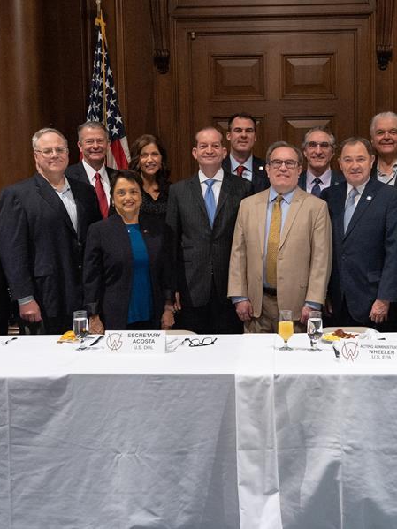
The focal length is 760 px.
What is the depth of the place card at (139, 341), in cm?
262.1
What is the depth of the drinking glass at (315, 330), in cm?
271.1
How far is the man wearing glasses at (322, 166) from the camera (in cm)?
412.1
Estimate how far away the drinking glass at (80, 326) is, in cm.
284.8
